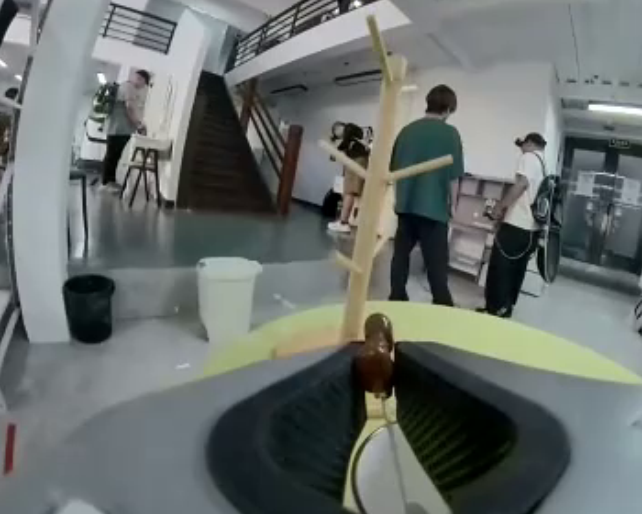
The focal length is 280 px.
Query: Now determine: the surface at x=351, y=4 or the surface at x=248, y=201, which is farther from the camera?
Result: The surface at x=248, y=201
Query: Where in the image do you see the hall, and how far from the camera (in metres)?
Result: x=424, y=195, 1.69 metres
